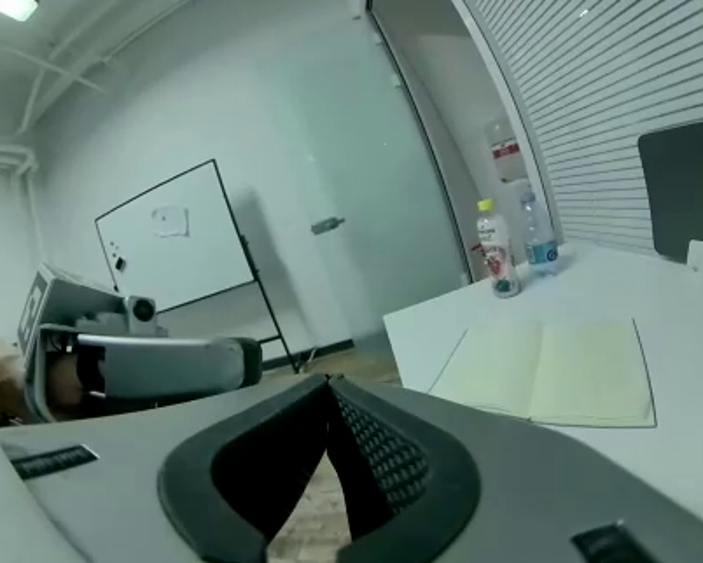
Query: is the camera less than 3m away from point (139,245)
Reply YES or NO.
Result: YES
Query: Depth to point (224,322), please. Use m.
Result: roughly 1.93m
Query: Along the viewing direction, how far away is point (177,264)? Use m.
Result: roughly 1.64m
